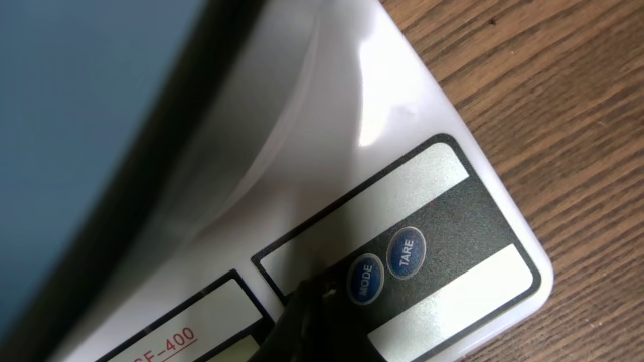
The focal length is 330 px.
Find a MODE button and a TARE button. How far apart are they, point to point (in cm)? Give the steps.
MODE button: pixel (364, 279), depth ~ 9.6 cm
TARE button: pixel (405, 252), depth ~ 9.6 cm
Difference across the image ~ 1.4 cm
Depth difference = 9.6 - 9.6 = 0.0 cm
Total distance = sqrt(difference across the image**2 + depth difference**2) = sqrt(1.4**2 + 0.0**2) = 1.4 cm
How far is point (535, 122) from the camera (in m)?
0.11
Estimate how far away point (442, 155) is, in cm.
9.3
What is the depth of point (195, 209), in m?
0.10
